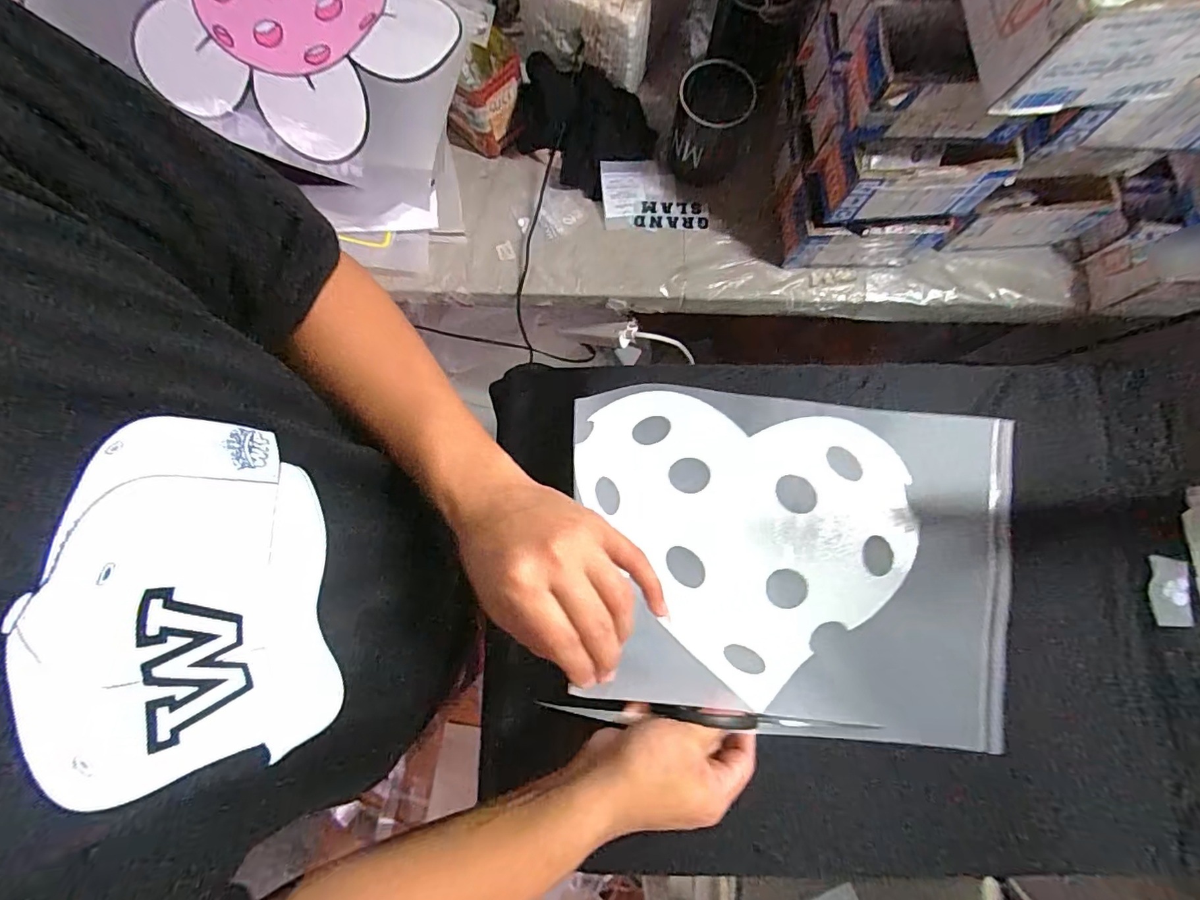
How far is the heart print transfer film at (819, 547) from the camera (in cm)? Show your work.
Edges: (571, 488), (1013, 488)
Physical span ≈ 34.9 cm
Span in the image = 1013 - 571 = 442 px
Focal length ≈ 520 px
Depth = focal length * physical span / span in the image = 520 * 34.9 / 442 = 41.1 cm
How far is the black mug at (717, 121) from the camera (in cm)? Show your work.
Edges: (725, 59), (697, 186)
Physical span ≈ 14.5 cm
Span in the image = sqrt((725 - 697)^2 + (186 - 59)^2) = 130 px
Depth = focal length * physical span / span in the image = 520 * 14.5 / 130 = 58.0 cm
